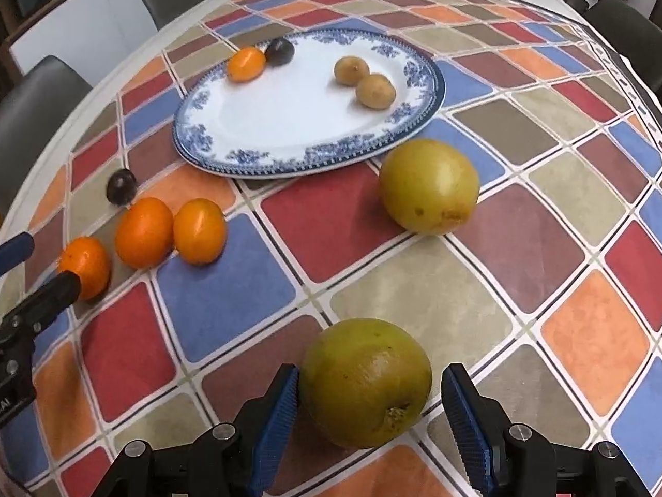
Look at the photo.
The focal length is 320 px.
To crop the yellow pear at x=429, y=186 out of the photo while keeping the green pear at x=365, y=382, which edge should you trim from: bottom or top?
top

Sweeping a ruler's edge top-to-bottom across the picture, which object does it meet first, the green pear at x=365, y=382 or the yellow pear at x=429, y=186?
the yellow pear

